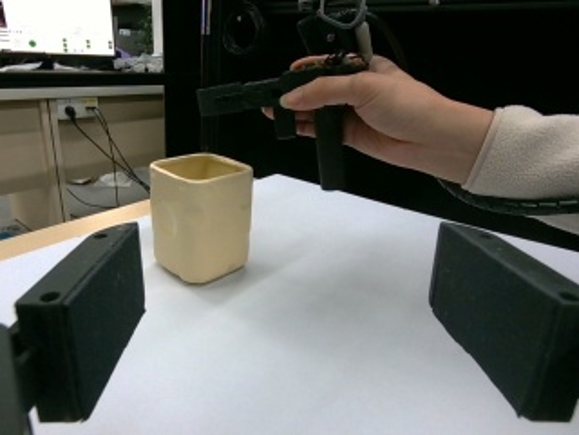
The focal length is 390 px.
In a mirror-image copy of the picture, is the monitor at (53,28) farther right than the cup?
yes
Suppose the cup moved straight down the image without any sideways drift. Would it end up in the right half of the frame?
no
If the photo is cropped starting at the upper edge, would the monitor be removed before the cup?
yes
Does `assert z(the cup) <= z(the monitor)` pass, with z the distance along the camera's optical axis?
yes
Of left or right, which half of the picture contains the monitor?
left
